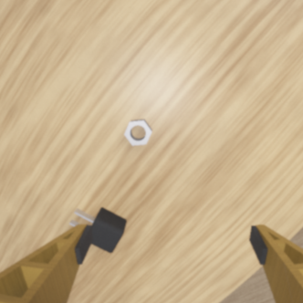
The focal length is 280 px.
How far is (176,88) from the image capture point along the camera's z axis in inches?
8.80

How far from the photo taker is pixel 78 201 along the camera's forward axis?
253mm

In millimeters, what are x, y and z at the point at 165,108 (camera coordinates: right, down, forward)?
(11, -35, 228)

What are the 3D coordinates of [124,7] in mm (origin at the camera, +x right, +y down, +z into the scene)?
(-24, -117, 208)

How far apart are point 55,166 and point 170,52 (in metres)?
0.140

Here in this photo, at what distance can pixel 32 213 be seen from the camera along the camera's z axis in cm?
25.9

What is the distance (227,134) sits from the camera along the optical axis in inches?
9.09

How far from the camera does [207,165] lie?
0.783 ft

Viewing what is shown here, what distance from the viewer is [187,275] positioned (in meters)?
0.270

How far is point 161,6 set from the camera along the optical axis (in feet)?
0.679

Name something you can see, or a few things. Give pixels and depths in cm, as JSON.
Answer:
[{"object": "plug", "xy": [104, 228], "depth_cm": 22.9}, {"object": "nut", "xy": [136, 140], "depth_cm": 22.8}]

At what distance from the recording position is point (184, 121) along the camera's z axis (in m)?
0.230
